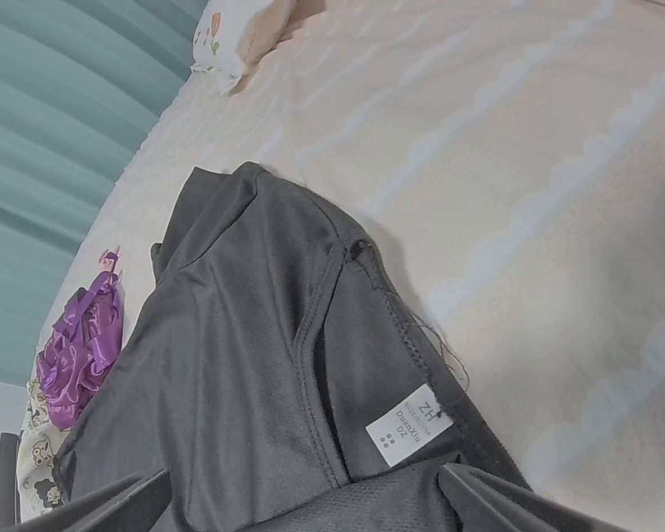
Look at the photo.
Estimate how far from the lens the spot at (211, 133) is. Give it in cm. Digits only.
42.8
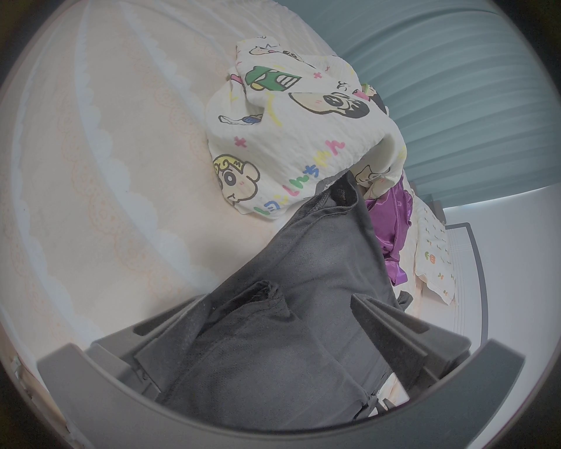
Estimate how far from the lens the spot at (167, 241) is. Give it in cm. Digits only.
7.8
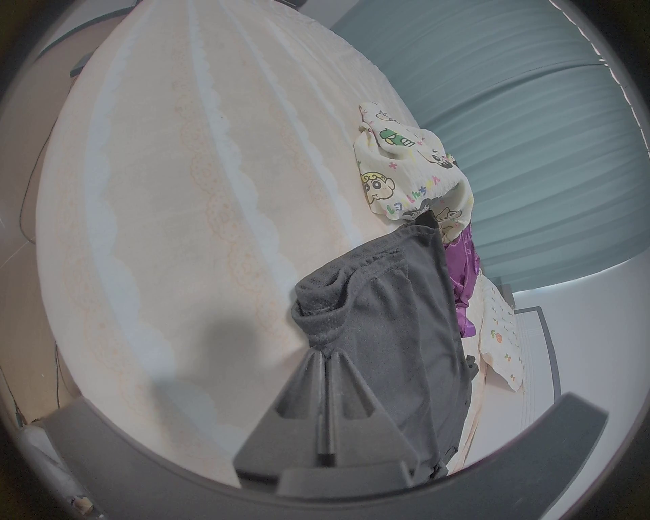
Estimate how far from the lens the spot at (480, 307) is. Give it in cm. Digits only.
69.1
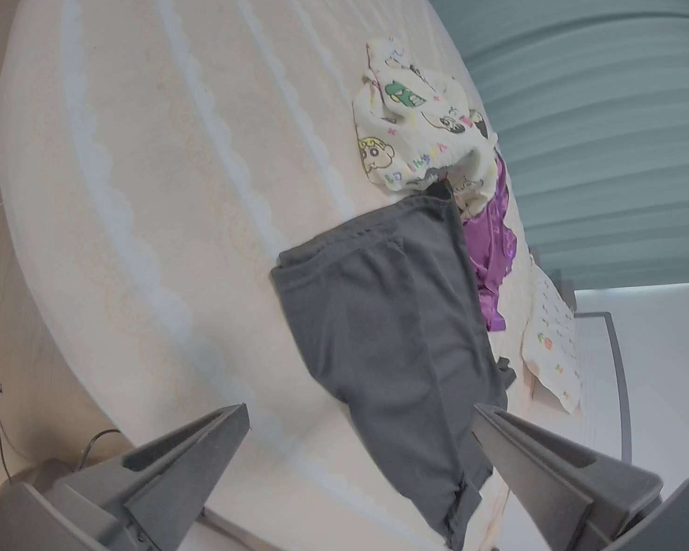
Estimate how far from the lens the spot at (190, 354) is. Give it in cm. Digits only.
11.2
